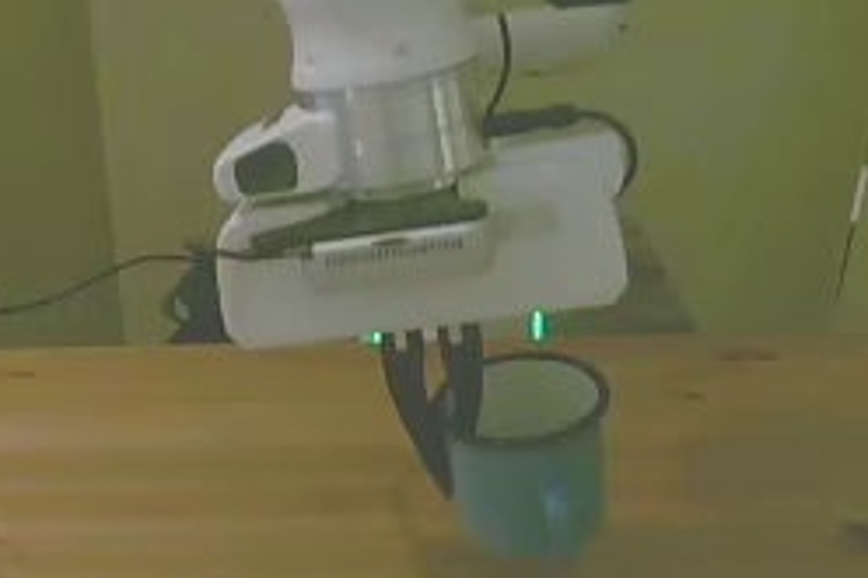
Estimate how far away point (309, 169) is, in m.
0.638
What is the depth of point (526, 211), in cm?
64.8
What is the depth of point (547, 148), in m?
0.638
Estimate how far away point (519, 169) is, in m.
0.638
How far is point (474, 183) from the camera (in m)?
0.644
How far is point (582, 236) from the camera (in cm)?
64.6
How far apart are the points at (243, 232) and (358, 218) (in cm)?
5.7
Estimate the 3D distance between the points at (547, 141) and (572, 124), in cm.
1.3
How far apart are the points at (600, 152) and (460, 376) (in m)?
0.129
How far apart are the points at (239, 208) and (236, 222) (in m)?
0.007
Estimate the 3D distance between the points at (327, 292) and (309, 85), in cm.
10.5
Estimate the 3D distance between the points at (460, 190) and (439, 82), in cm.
5.6
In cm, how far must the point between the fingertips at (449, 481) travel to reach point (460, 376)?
6.7
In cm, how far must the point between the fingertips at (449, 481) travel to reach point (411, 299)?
11.2
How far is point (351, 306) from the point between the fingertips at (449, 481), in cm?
11.6
